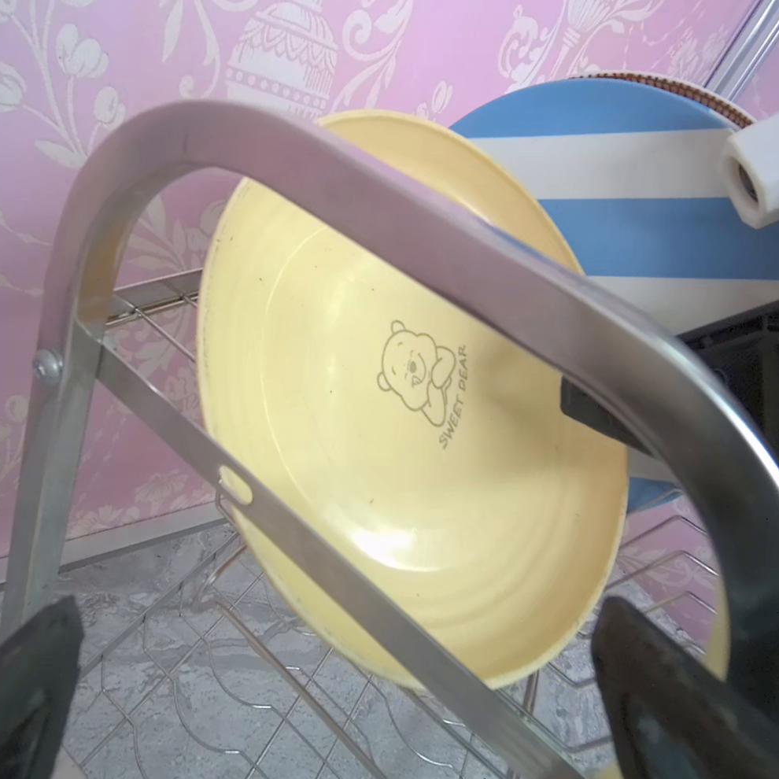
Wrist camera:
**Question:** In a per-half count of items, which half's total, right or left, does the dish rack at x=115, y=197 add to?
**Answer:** left

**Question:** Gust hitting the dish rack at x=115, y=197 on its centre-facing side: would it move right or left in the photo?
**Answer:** left

